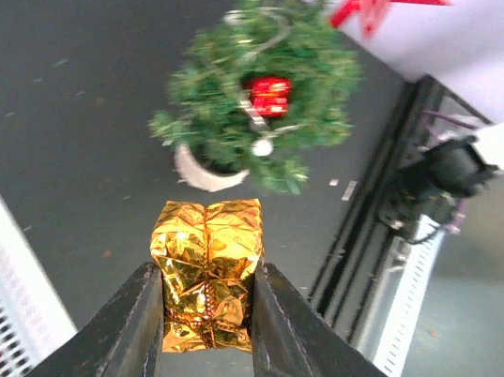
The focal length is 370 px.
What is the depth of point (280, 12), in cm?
33.4
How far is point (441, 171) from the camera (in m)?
0.527
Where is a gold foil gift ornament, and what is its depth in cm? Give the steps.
Pixel: (206, 248)
Endpoints: (206, 207), (208, 347)
Span in the image = sqrt((208 - 206)**2 + (347 - 207)**2) = 140 px
True span ~ 3.8 cm
Distance from the camera = focal length * true span / span in the image = 370 * 3.8 / 140 = 10.0 cm
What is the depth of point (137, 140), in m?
0.522
